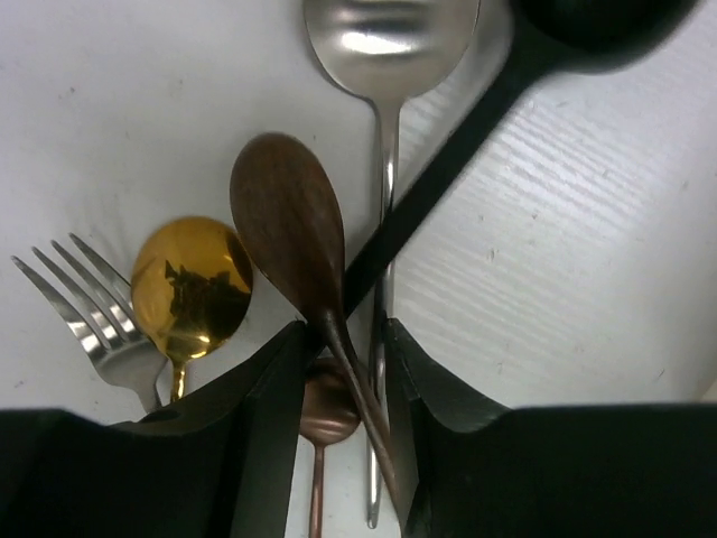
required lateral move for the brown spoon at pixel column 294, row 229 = Left
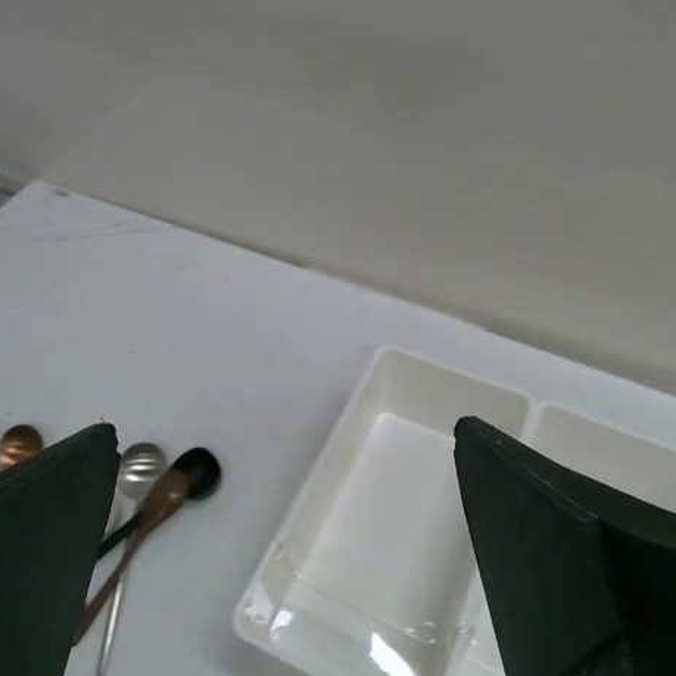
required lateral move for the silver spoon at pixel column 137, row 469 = Left
